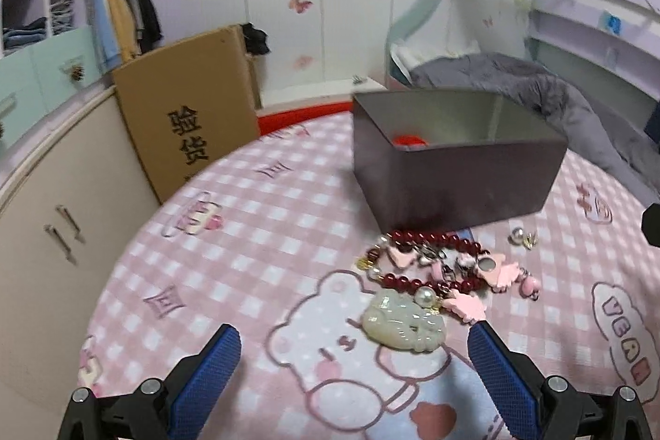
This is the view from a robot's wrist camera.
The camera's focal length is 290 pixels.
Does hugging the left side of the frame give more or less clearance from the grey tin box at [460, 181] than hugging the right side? more
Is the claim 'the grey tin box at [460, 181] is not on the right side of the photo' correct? no
